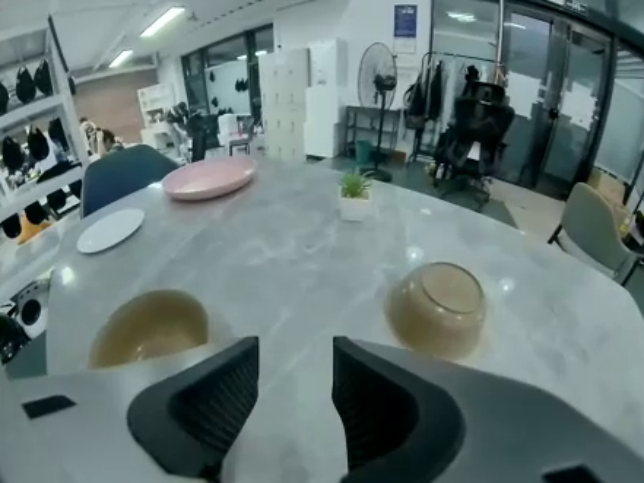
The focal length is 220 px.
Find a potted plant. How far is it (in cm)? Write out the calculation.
Pixel: (354, 186)
Edge pixels: (355, 171), (355, 221)
Size in pixels = 221 - 171 = 50 px
Actual size: about 8.3 cm
Distance from the camera = focal length * actual size / size in pixels = 220 * 8.3 / 50 = 36.5 cm
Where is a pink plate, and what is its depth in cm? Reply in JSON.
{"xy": [211, 178], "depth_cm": 57.5}
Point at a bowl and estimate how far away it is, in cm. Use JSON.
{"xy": [434, 311], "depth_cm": 17.8}
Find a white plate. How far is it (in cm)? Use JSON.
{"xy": [120, 225], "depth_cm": 40.2}
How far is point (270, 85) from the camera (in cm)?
309.9
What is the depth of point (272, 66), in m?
2.910
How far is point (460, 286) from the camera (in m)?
0.185
